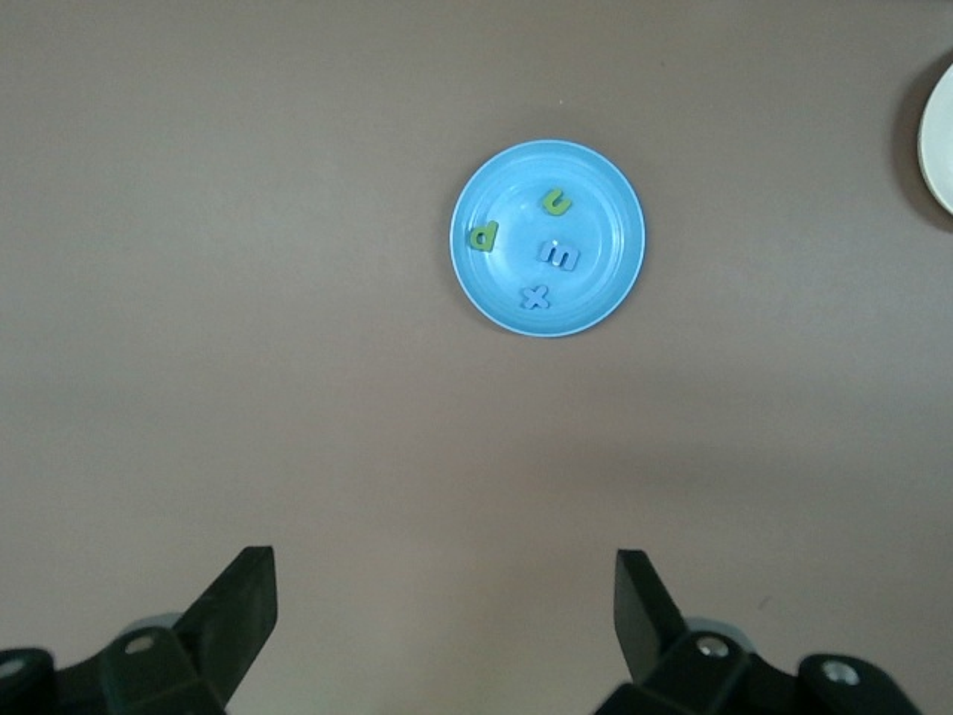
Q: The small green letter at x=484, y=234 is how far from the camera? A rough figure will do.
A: The depth is 61 cm.
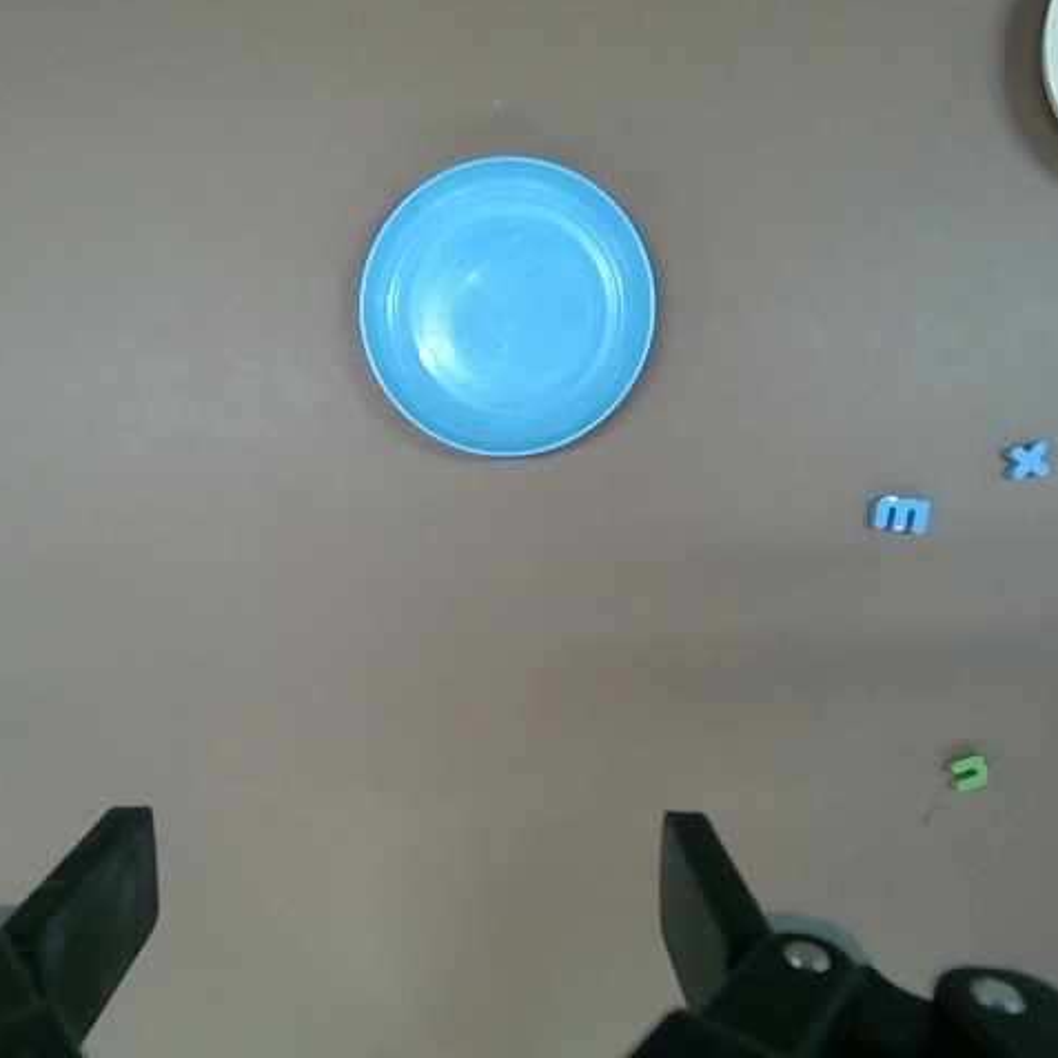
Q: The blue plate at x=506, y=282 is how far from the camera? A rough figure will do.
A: The depth is 60 cm.
